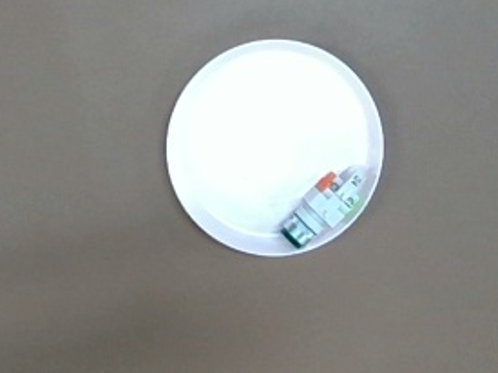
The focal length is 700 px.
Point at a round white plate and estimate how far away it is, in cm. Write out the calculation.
Pixel: (250, 131)
Edges: (165, 148), (383, 148)
Span in the image = 383 - 165 = 218 px
Physical span ≈ 18.7 cm
Depth = focal length * physical span / span in the image = 700 * 18.7 / 218 = 60.0 cm
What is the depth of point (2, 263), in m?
0.64
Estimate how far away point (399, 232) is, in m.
0.62
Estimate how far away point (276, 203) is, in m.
0.62
